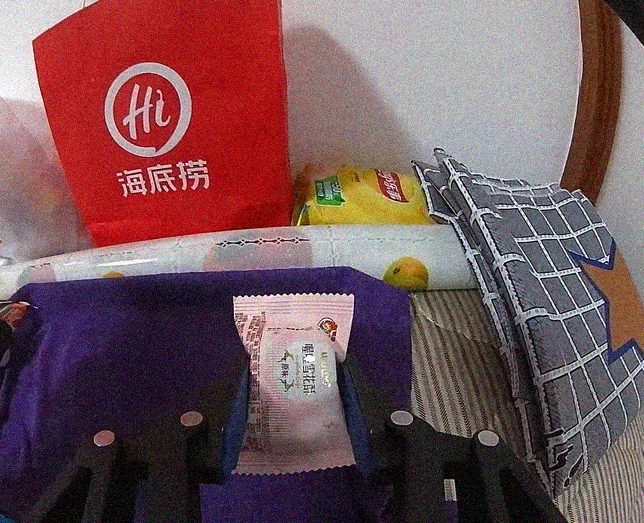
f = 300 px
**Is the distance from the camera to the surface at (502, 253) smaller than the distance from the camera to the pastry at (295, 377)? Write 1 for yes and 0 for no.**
0

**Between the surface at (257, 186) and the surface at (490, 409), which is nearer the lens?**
The surface at (490, 409).

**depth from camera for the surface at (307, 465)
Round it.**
10 centimeters.

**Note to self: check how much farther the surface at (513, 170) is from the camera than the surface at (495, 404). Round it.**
20 centimeters.

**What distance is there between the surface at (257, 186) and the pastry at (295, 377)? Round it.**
18 centimeters.

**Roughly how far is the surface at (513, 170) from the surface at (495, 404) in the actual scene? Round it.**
35 centimeters.

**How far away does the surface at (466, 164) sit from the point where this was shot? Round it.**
36 centimeters.

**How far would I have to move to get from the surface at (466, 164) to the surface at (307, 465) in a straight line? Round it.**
40 centimeters.

